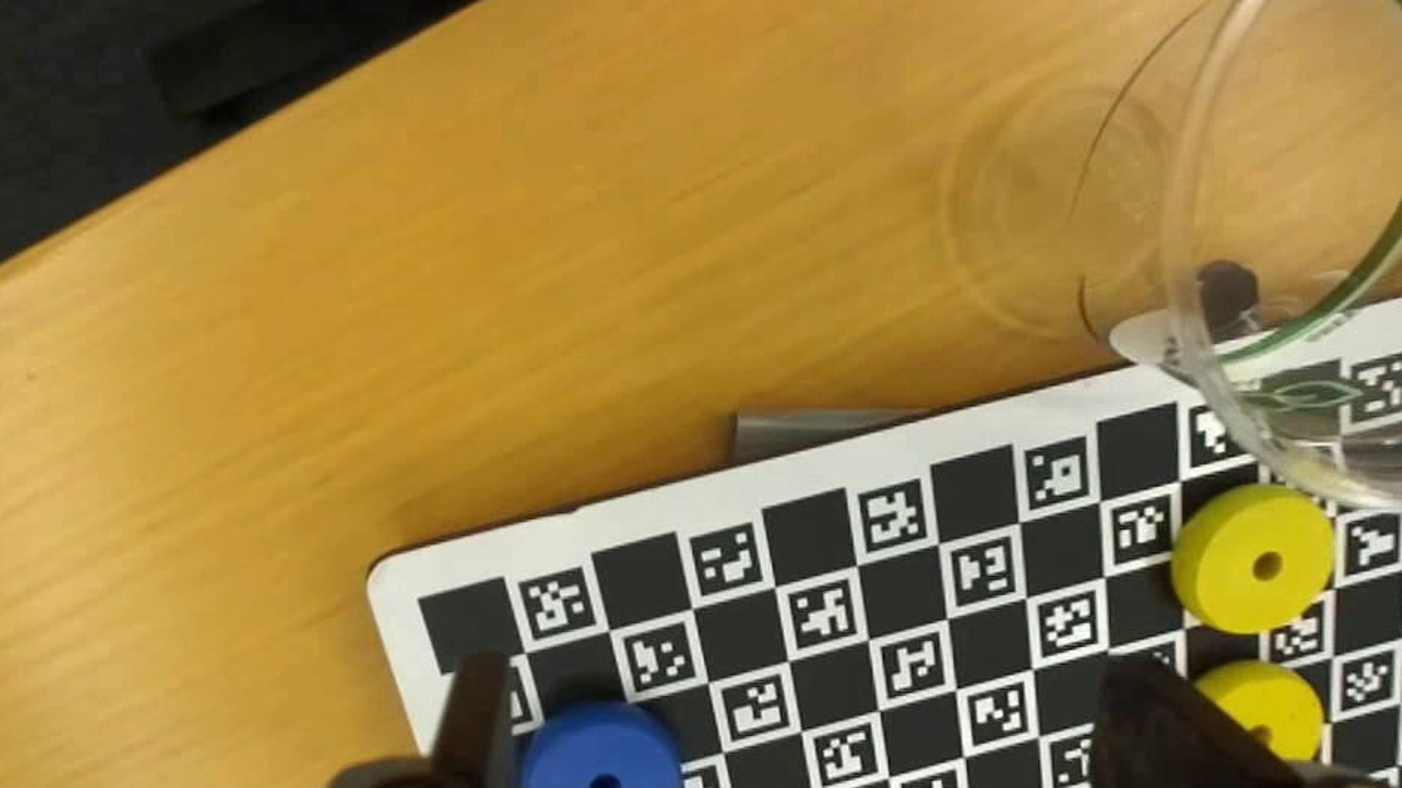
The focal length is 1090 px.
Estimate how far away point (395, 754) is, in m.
0.276
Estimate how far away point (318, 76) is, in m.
1.066
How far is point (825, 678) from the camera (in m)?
0.264
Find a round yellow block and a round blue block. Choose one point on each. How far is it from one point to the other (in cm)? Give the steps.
Round yellow block: pixel (1254, 554), depth ≈ 25.6 cm
Round blue block: pixel (600, 781), depth ≈ 26.3 cm
Offset in the image plane ≈ 16.3 cm
Depth offset = 26.3 - 25.6 = 0.7 cm
Total distance = √(offset in the image plane² + depth offset²) = √(16.3² + 0.7²) = 16.3 cm
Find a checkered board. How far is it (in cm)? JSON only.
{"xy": [857, 603], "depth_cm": 25.8}
